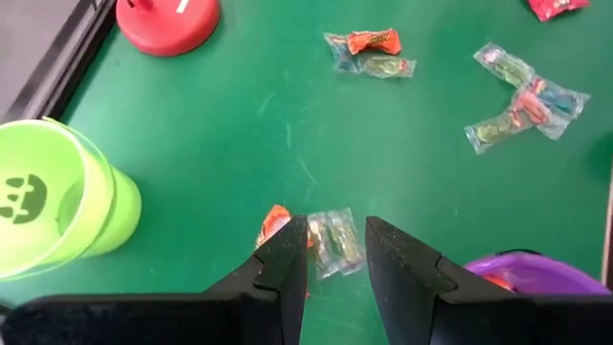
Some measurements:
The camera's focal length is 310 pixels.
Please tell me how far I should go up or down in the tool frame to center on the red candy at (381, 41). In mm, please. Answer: It's 83 mm up.
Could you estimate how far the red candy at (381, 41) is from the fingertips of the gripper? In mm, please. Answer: It's 380 mm.
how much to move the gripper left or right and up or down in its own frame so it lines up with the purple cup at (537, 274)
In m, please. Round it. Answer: You'd move 0.17 m right and 0.10 m down.
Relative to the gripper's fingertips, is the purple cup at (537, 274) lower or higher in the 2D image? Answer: The purple cup at (537, 274) is lower in the 2D image.
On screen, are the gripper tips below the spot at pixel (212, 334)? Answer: No.
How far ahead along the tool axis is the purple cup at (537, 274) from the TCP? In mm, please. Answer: 100 mm forward.
